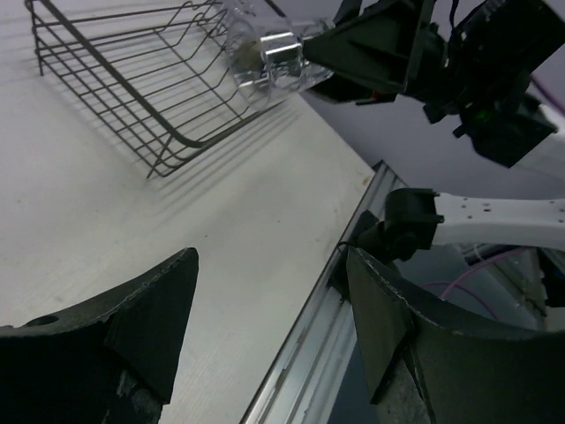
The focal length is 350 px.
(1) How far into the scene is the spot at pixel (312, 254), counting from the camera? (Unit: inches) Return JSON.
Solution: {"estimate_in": 21}
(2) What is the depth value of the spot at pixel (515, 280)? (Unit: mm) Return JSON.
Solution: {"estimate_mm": 917}
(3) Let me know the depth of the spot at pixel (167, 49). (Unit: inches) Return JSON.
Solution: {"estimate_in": 22}
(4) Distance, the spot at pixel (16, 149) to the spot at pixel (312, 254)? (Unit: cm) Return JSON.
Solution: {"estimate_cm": 38}
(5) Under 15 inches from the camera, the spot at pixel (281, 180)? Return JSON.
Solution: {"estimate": false}
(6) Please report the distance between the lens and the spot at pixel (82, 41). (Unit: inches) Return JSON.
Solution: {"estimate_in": 13}
